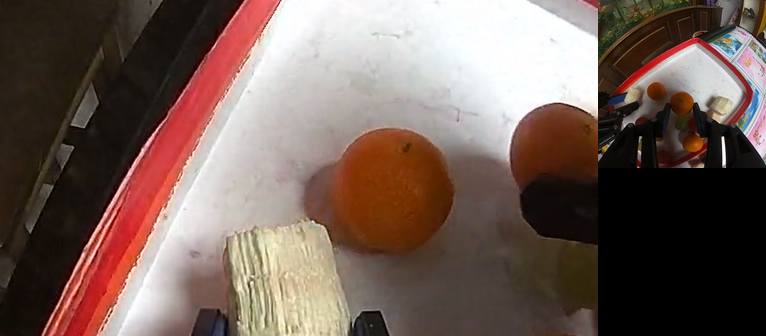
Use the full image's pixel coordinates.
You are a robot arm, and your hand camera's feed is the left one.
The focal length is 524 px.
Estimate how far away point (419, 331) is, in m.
0.145
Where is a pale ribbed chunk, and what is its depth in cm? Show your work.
Location: (288, 303)
Opposite edges: (228, 317), (346, 298)
Apparent size = sqrt((346 - 228)^2 + (317 - 298)^2) = 120 px
Actual size: about 2.6 cm
Depth = focal length * actual size / apparent size = 524 * 2.6 / 120 = 11.4 cm
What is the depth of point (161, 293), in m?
0.138
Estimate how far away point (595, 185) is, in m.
0.120
